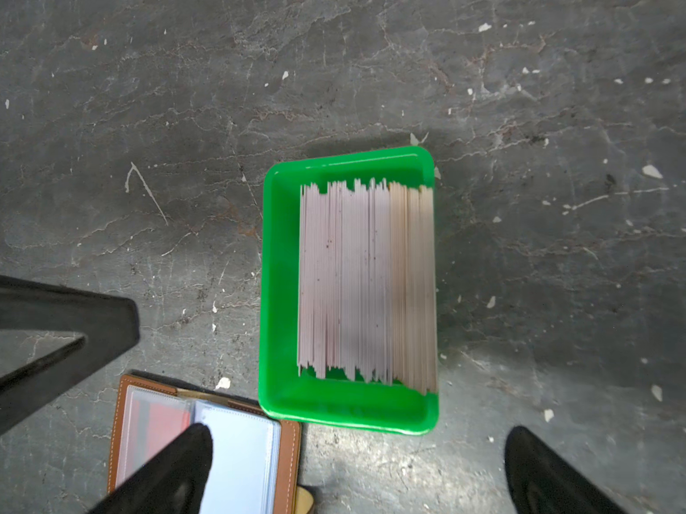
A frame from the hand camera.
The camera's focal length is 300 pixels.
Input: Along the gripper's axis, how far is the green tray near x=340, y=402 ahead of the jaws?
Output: 0.051 m
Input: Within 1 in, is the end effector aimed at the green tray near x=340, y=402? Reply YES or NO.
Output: NO
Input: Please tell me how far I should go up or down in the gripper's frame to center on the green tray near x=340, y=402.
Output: down 0.043 m
